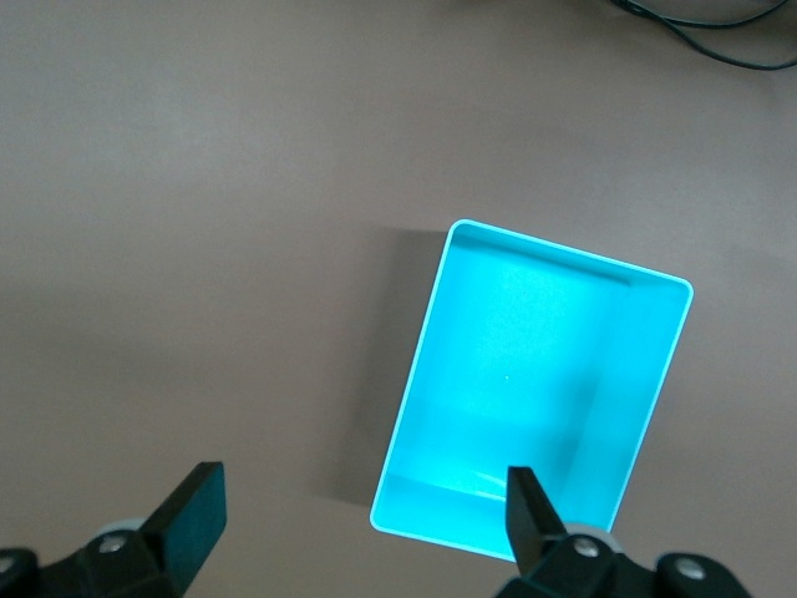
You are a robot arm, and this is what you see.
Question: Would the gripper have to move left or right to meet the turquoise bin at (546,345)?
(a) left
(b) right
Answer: b

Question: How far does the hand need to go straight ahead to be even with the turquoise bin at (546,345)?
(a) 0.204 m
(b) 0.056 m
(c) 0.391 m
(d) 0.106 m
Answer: c

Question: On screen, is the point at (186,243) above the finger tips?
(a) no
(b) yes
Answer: b

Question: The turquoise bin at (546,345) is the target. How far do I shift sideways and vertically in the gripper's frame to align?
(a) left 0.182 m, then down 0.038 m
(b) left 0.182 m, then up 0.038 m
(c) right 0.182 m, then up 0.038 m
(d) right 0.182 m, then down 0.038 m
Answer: d

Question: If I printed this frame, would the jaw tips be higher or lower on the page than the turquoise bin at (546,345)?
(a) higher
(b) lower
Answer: b

